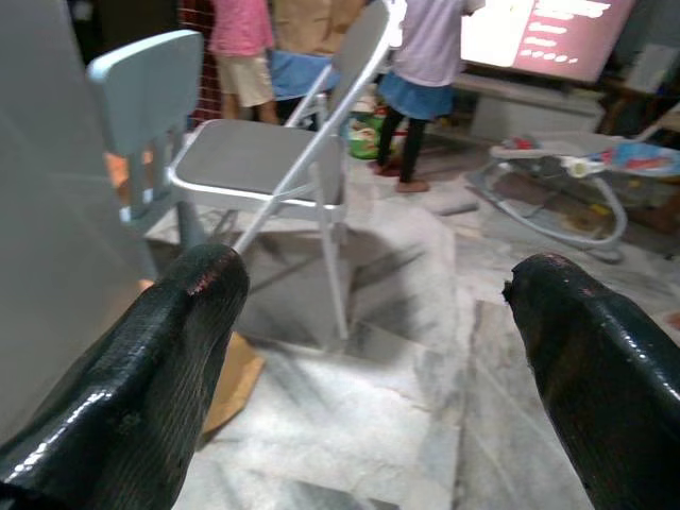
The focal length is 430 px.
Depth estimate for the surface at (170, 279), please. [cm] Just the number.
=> 7.5
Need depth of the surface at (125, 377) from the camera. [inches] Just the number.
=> 2.3
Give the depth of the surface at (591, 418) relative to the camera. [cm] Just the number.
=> 7.2
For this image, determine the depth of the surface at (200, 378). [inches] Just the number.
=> 3.1
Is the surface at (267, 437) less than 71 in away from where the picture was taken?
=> yes
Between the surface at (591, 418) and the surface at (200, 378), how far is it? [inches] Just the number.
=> 2.7
